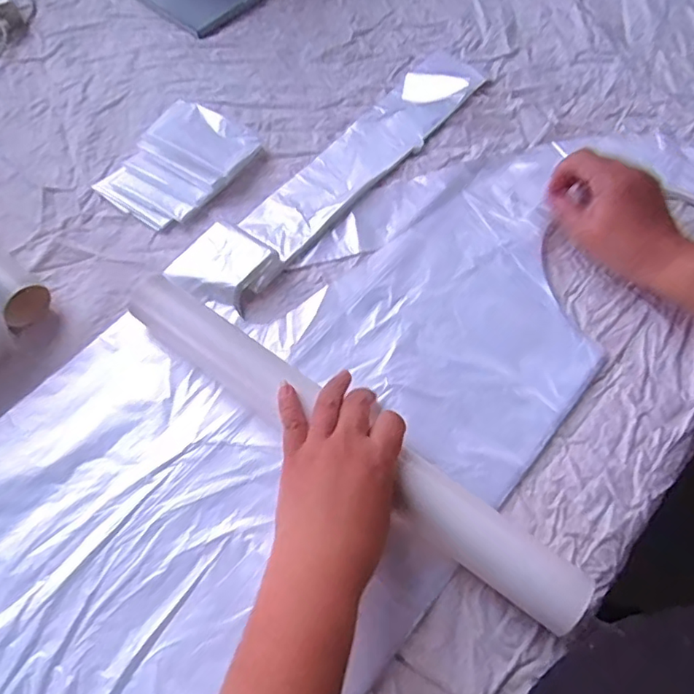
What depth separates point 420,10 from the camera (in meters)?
0.629

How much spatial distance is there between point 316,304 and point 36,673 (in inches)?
11.77

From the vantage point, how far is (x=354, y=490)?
0.318 m

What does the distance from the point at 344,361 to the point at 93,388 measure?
18.7 cm

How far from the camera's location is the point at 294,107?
1.843 ft

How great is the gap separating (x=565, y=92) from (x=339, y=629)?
0.535 metres

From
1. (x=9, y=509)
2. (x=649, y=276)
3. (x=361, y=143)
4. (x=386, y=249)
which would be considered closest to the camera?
(x=9, y=509)

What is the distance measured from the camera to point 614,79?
558mm

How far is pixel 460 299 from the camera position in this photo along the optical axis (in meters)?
0.451

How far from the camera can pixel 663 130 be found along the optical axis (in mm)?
537

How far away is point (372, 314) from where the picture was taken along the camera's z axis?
1.455 ft

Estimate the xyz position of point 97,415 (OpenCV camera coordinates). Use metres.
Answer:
(-0.181, 0.050, 0.406)

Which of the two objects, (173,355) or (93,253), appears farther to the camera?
(93,253)

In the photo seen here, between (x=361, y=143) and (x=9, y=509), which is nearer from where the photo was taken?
(x=9, y=509)

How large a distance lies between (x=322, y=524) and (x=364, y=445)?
5.5cm

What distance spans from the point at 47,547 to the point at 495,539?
28.5 cm

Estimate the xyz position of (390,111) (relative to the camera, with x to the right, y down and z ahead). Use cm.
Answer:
(4.2, -23.0, 54.6)

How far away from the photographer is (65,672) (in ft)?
1.077

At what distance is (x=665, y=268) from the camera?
1.331 feet

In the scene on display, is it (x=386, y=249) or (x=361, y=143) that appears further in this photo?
(x=361, y=143)

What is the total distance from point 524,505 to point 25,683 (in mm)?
324

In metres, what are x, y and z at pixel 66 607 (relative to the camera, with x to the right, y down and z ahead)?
(-0.173, 0.160, 0.345)

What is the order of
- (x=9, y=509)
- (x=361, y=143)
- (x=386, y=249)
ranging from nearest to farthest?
(x=9, y=509), (x=386, y=249), (x=361, y=143)
